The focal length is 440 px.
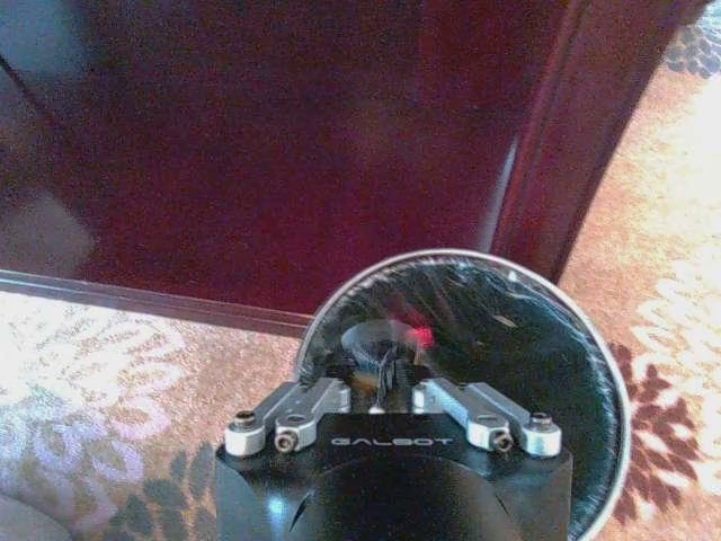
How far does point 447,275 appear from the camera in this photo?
35.1 cm

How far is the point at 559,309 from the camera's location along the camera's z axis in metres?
0.321

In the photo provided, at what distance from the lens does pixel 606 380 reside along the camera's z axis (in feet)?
0.976

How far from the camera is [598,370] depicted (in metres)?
0.303

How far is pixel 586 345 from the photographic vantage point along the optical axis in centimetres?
31.1

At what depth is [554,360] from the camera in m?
0.335

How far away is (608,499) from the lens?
25.8 cm

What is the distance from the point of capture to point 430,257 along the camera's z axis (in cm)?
34.2

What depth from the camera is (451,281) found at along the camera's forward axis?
1.165 ft
